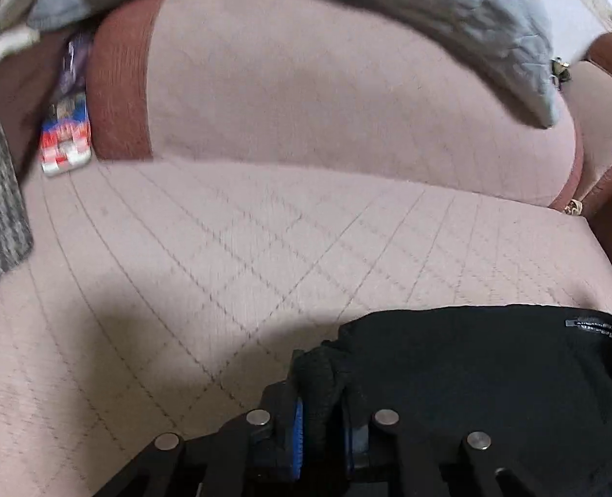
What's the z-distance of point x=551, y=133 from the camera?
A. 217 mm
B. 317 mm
B
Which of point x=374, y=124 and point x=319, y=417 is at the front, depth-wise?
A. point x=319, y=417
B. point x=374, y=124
A
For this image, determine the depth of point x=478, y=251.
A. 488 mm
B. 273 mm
B
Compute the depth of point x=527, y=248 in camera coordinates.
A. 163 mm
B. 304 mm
B
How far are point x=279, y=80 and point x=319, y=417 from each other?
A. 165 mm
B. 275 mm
B
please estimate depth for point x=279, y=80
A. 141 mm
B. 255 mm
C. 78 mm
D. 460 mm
B
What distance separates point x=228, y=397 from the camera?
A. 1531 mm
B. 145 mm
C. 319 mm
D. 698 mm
B
